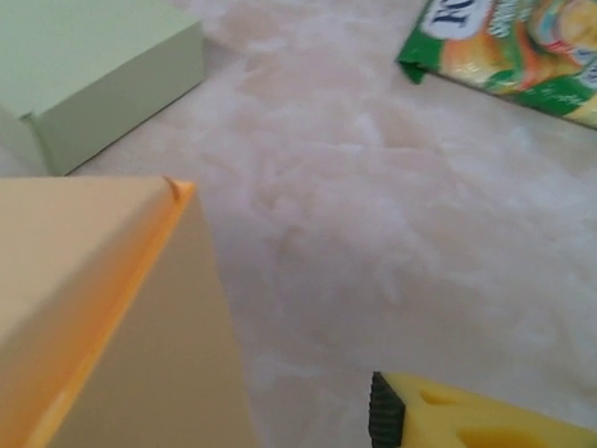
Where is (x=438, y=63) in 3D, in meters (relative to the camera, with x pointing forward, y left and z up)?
(0.293, -0.080, 0.093)

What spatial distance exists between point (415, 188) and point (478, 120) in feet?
0.224

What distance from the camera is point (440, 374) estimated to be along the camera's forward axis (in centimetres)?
20.3

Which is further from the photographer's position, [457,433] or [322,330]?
[322,330]

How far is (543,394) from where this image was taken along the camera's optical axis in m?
0.203

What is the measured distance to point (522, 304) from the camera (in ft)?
0.739

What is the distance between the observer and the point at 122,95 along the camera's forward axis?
9.34 inches

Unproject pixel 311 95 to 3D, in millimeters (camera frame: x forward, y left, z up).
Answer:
(289, -7, 74)

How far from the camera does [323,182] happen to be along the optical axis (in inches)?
9.97

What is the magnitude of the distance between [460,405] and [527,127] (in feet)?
0.824

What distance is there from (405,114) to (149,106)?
5.58 inches

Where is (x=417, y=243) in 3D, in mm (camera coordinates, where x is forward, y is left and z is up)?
(237, -54, -9)

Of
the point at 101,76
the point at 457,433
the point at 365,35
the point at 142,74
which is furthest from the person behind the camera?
the point at 365,35

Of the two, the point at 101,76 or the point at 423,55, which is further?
the point at 423,55

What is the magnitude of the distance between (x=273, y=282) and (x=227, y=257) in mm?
23

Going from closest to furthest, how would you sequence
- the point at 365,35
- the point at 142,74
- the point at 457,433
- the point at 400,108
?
the point at 457,433, the point at 142,74, the point at 400,108, the point at 365,35

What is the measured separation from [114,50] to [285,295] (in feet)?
0.463

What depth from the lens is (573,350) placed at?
0.215 m

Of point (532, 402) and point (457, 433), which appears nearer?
point (457, 433)

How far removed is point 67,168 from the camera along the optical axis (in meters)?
0.234

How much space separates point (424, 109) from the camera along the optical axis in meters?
0.292

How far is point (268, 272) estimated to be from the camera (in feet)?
0.723

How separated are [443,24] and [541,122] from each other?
0.262 ft
